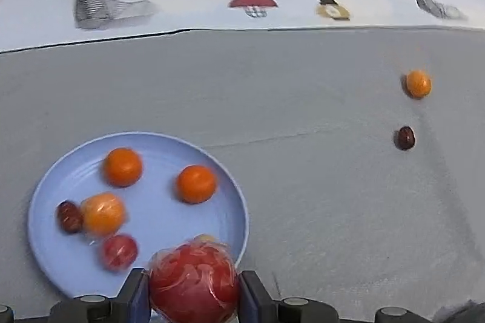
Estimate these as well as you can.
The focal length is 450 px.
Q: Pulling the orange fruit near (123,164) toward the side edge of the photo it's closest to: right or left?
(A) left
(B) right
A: A
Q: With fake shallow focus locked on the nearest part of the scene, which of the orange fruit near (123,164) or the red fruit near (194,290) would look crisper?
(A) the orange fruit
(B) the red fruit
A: B
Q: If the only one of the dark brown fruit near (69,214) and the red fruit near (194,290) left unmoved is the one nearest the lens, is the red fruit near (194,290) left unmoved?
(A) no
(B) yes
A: B
